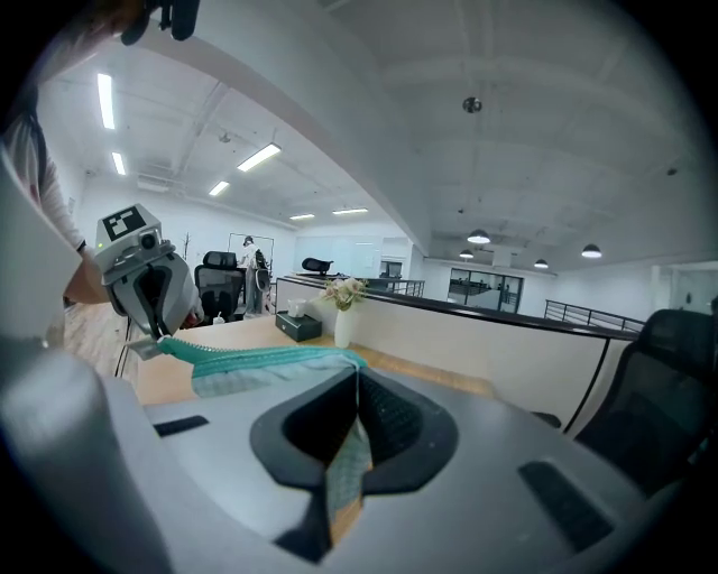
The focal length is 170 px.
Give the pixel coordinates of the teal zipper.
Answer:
[247,357]

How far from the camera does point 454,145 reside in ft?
6.74

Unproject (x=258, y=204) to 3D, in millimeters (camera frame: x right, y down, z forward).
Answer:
(-3497, -2677, 5021)

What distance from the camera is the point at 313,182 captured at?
152.41 inches

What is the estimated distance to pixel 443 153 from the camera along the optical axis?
230.1 centimetres

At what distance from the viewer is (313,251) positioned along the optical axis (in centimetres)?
565.3

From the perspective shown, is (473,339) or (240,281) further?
(240,281)

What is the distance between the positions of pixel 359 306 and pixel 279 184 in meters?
4.78

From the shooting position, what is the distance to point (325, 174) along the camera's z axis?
3.53 meters

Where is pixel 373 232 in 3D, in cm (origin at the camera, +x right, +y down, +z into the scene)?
(40.2, -150.9, 502.2)

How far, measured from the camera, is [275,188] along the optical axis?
4.20 m

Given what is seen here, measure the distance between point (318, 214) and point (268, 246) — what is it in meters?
2.04

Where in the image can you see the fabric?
(348, 464)

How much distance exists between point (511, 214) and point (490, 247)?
1296 mm

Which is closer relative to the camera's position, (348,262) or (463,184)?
(463,184)

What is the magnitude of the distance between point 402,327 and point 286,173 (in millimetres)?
4445

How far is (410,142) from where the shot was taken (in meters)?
2.22

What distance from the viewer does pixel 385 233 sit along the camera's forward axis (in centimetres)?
490.1

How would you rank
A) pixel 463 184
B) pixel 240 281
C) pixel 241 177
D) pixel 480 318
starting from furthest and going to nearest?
1. pixel 241 177
2. pixel 463 184
3. pixel 240 281
4. pixel 480 318
